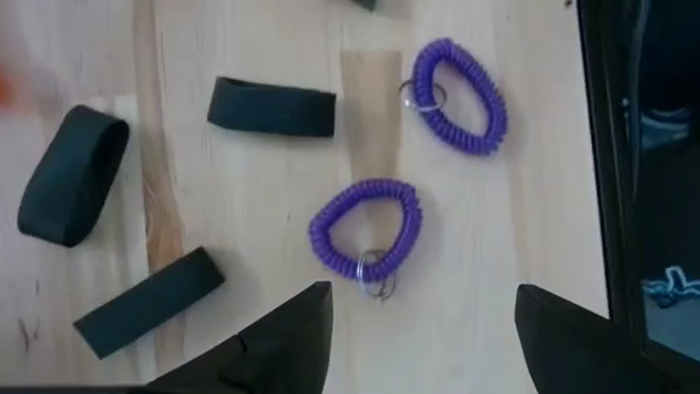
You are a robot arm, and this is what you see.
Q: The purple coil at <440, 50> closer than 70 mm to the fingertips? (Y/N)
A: N
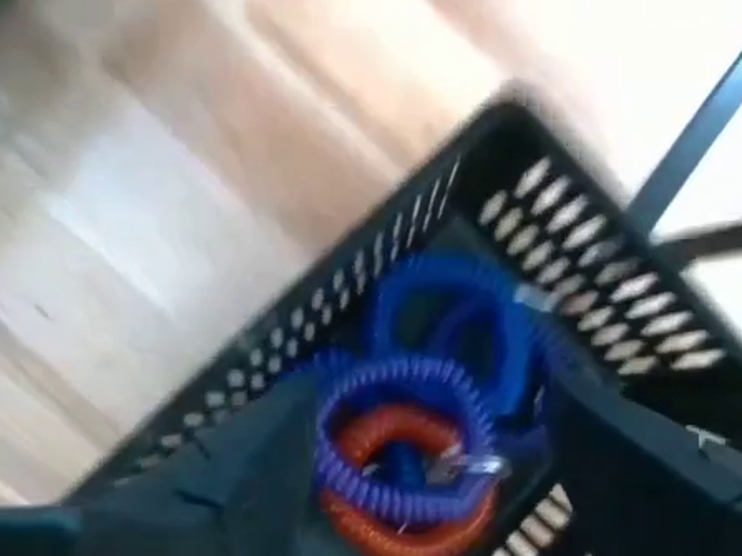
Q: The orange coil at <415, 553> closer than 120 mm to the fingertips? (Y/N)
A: Y
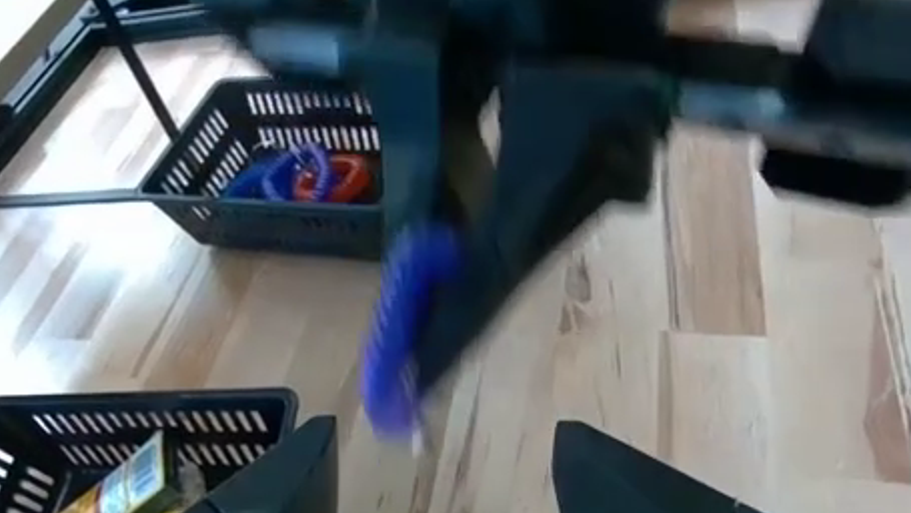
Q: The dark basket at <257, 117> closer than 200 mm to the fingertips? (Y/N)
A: N
